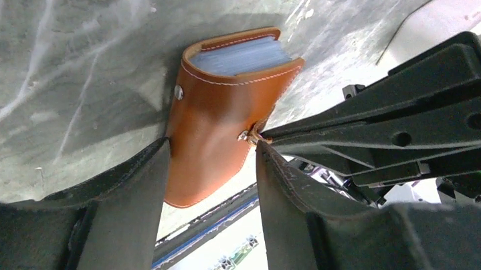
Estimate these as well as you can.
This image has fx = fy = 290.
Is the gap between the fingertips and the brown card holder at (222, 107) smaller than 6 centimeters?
yes
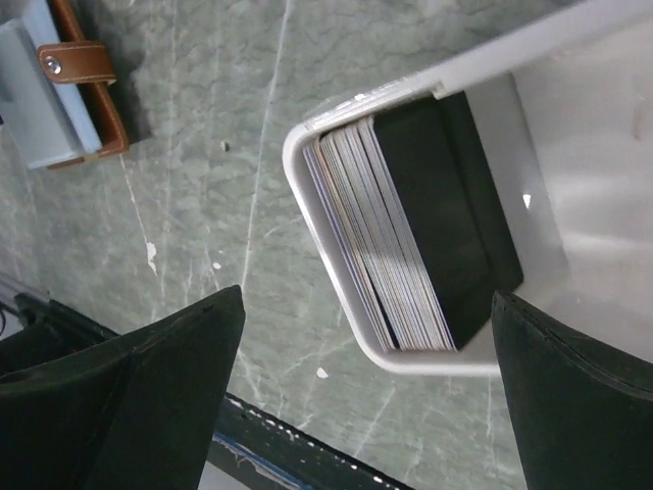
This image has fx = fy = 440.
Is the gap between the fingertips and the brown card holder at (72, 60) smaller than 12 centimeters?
no
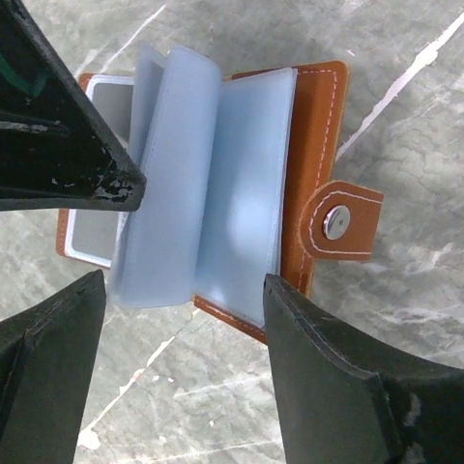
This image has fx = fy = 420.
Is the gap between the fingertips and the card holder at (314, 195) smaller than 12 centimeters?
yes
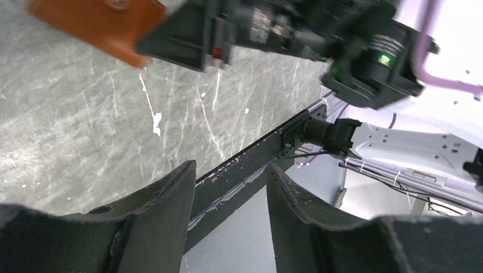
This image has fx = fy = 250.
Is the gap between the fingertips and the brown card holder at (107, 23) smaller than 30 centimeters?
yes
